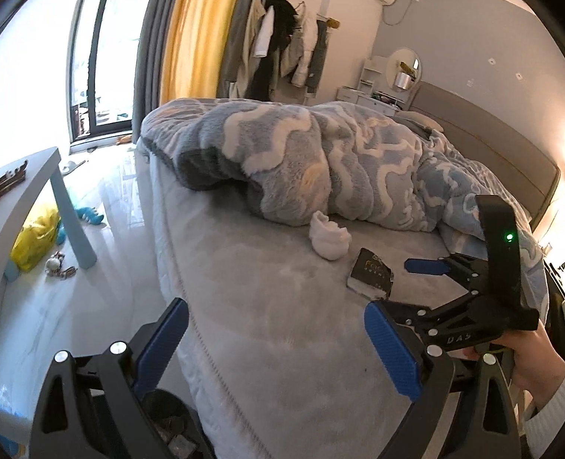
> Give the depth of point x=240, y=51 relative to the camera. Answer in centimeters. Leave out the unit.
123
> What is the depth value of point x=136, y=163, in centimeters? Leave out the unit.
126
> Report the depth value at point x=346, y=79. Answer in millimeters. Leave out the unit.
2071
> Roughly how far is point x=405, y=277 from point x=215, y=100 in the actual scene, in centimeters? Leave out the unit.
92
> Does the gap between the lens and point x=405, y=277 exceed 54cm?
nope
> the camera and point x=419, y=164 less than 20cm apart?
nope
